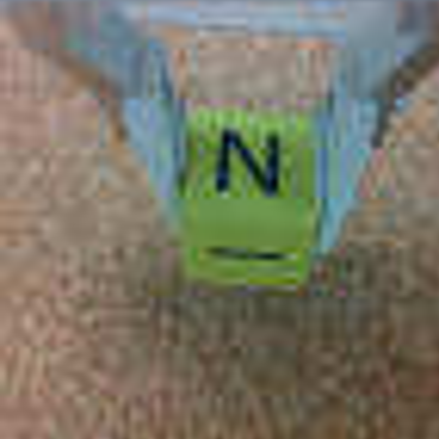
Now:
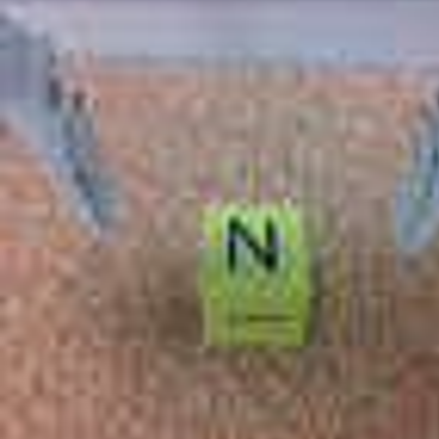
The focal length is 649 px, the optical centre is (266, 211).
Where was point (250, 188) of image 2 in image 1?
hidden
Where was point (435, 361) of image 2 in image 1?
[420, 366]
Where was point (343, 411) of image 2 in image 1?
[305, 409]
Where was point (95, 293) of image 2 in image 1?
[70, 258]
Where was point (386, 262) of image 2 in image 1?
[384, 252]
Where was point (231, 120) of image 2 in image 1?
[244, 91]
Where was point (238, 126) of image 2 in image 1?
[249, 97]
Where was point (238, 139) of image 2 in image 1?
[247, 110]
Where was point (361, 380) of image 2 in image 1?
[332, 377]
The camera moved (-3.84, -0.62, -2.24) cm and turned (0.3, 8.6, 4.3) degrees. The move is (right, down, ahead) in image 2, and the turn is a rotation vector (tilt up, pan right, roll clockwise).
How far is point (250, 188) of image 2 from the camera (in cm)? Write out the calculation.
Match in image 1: hidden, so can't triangulate
Depth by eye ≈ 27.0 cm
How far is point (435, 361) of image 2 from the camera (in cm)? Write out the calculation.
Match in image 1: (420, 366)
Lens distortion: small
Corrected for the turn = (420, 366) rotated by (-0.3, -8.6, -4.3) degrees = (331, 358)
Disparity in x = 331 - 435 = -104 px
Pixels from centre = 331 - 266 = 65 px
Depth = (focal length × move right - pixels from centre × move ahead) / disparity = (649 × (-3.84) - 65 × (-2.24)) / (-104) = (-2492.16 - (-145.6)) / (-104) = -2346.56 / (-104) = 22.6 cm
